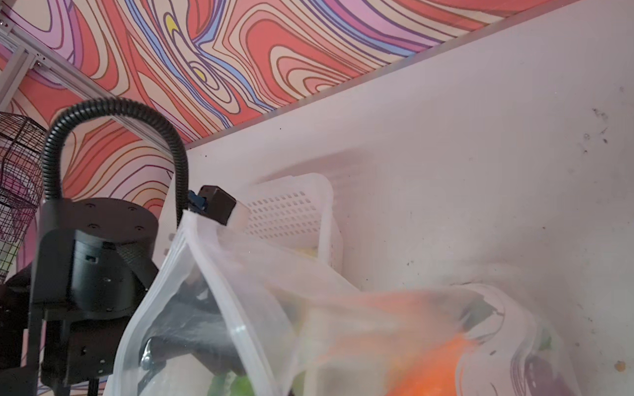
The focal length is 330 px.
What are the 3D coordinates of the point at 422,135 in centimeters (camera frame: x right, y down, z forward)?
(14.0, -7.8, 48.1)

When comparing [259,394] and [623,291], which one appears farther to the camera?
[623,291]

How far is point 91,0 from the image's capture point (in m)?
0.574

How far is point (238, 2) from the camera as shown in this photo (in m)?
0.550

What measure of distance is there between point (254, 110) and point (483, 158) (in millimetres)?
491

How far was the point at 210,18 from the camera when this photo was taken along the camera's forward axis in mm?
578

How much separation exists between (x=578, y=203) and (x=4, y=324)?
0.480 meters

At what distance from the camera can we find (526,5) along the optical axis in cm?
49.8

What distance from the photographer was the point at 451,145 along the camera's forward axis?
17.77 inches

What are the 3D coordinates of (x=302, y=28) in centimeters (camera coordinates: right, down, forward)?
(-2.9, -26.2, 57.2)

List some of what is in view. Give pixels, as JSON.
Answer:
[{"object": "onion", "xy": [550, 388]}]

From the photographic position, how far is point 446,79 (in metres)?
0.502

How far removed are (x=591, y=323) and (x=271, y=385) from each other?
333mm

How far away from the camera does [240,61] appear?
2.119 feet

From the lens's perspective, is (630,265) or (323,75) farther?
(323,75)

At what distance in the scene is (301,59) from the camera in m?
0.621

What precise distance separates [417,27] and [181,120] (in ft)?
1.875

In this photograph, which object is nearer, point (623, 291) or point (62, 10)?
point (623, 291)
